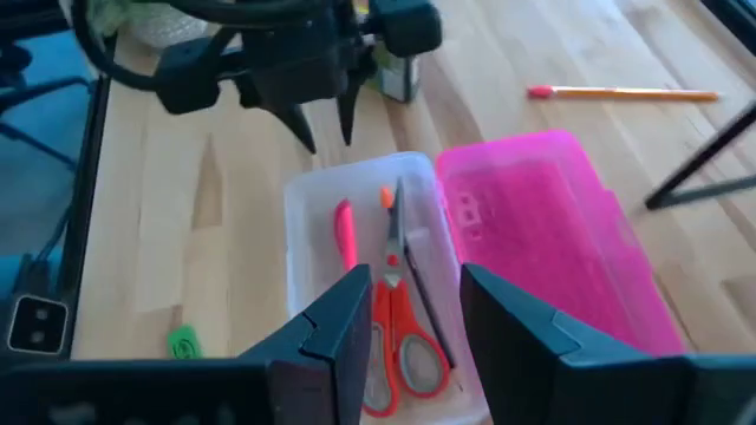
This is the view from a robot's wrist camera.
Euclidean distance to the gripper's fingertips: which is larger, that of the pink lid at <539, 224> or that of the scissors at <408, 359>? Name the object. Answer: pink lid
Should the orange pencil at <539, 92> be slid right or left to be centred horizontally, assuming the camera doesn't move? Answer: left
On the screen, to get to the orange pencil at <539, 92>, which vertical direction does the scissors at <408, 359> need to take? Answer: up
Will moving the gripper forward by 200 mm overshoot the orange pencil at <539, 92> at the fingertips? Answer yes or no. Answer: no
